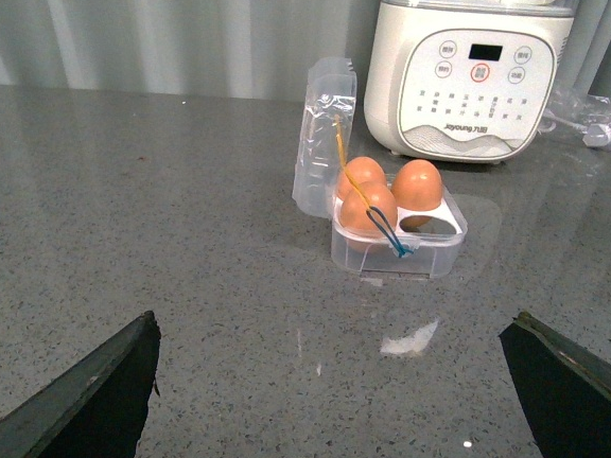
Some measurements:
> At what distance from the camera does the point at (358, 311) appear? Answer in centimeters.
28.2cm.
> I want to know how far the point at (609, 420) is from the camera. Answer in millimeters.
73mm.
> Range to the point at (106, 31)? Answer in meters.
0.691m.
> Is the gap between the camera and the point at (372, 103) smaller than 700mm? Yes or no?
Yes.
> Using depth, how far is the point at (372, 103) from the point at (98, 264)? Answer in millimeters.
361mm.
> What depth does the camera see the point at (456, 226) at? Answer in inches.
12.5in.
